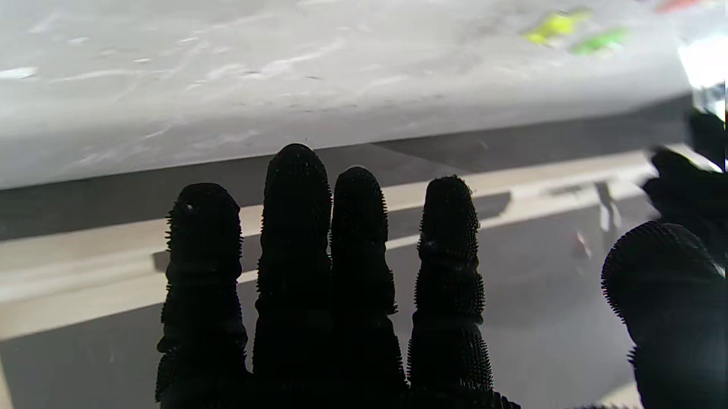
Prompt: For this image, is point column 253, row 105 less than 0.17 meters away from the camera?
Response: Nope.

Prompt: By what amount is point column 495, row 63 deeper than point column 696, row 149?
Response: 0.085 meters.

Prompt: Estimate the camera's range to point column 558, row 278.
Response: 0.634 meters.

Prompt: how far is it point column 495, row 63 to point column 66, row 99
Response: 0.341 meters.

Prompt: Taking depth into account, what's the distance between point column 152, row 224 and point column 253, row 105?
Response: 0.212 meters.

